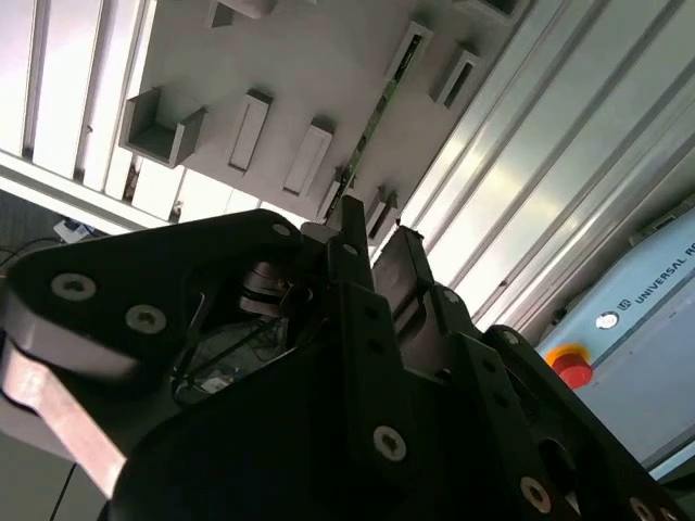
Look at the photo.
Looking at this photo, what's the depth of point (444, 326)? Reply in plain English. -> The distance from the camera to point (444, 326) is 11.3 centimetres.
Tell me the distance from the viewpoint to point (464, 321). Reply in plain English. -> Along the camera's viewing axis, point (464, 321) is 11.9 centimetres out.
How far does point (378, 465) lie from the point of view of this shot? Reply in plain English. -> The photo places point (378, 465) at a depth of 6.1 centimetres.
